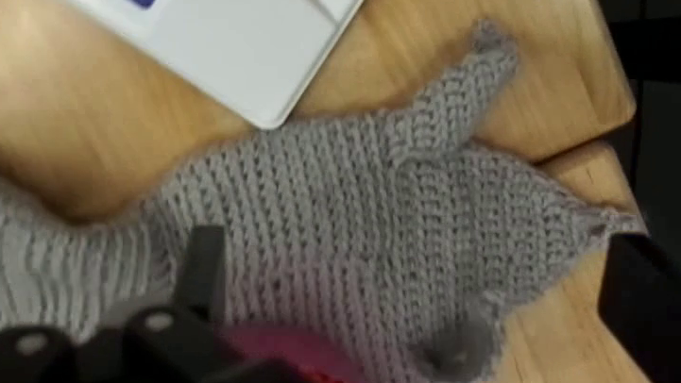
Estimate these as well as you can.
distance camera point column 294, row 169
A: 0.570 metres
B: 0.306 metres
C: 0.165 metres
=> B
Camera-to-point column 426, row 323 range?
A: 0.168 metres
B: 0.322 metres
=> B
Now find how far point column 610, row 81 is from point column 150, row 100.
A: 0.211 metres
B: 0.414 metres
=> A
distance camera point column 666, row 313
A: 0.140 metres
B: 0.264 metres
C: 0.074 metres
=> A
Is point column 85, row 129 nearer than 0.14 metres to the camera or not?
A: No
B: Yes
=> A
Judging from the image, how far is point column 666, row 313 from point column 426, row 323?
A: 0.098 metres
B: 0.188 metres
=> B
